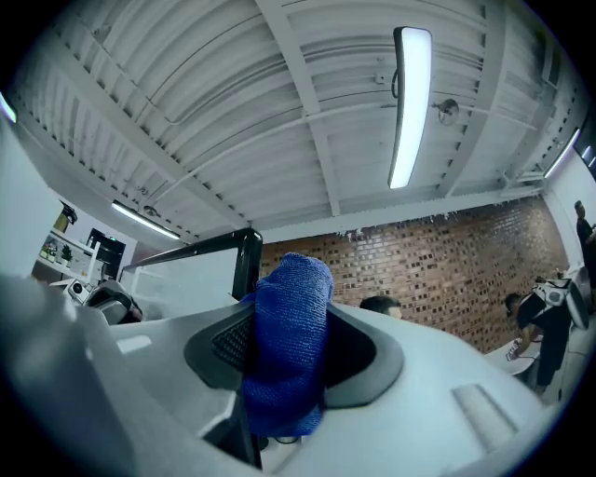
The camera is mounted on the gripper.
How far off is point <230, 176> from whoever took this picture? Report lengths in m.

1.36

Distance from camera to point <348, 201>: does it exceed 0.9 m? Yes or no?

yes

How far is point <394, 259> to point <230, 176>? Report lengths in m.

1.93

Give an estimate of the distance between point <348, 201> and point <271, 211>. Report lengths in m.

1.03

What's the camera depth reading for point <343, 220>? Report lengths in m.

1.64

i need the depth for point <394, 259>
Report lengths in m.

1.28

Tell me how far into the scene point <416, 214> sits, measured from the camera. Report lengths in m.

1.34

